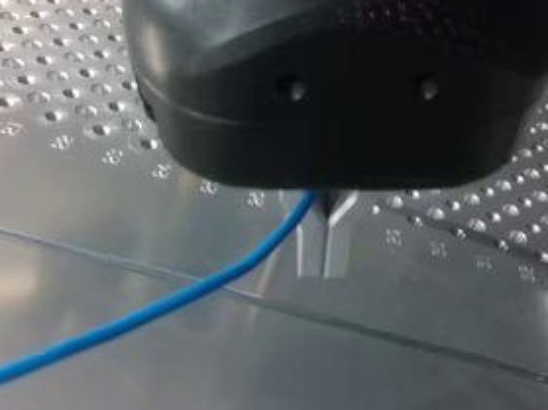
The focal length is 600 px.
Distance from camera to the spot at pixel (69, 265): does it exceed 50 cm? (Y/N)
N

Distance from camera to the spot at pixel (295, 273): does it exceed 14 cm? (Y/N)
Y

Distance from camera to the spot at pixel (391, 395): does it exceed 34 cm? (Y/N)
N

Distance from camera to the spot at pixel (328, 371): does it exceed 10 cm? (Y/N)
Y

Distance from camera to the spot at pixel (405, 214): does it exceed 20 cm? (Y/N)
Y

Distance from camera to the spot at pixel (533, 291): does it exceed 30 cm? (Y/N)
N

